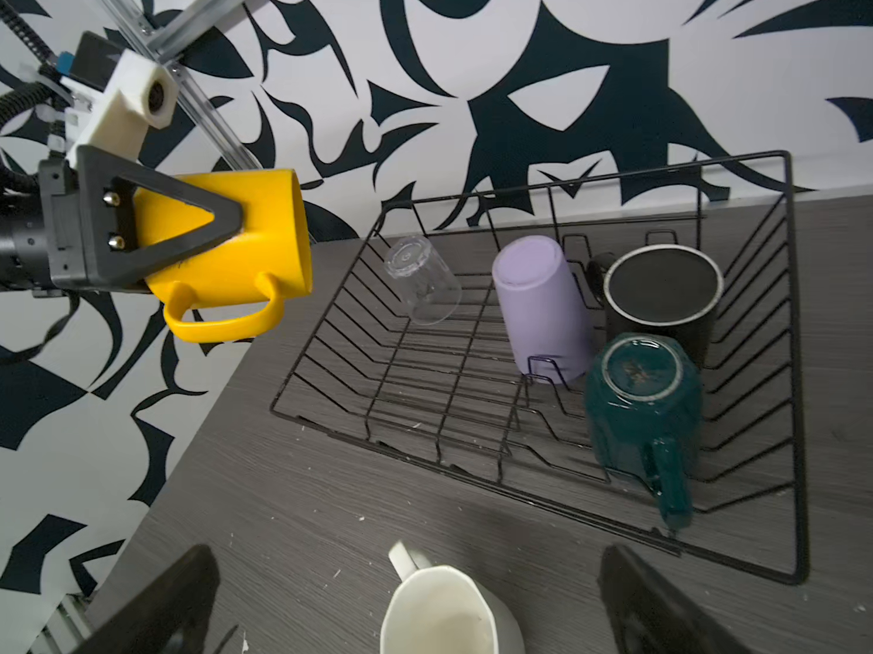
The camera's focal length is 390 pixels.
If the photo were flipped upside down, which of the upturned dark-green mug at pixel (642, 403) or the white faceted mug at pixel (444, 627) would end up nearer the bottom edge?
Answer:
The upturned dark-green mug.
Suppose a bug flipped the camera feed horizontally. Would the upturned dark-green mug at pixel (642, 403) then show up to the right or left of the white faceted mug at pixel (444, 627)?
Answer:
Left.
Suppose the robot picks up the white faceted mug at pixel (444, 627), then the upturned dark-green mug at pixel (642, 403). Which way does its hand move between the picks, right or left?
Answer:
Right.
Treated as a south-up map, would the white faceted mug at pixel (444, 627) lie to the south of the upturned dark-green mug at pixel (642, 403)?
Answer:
No.
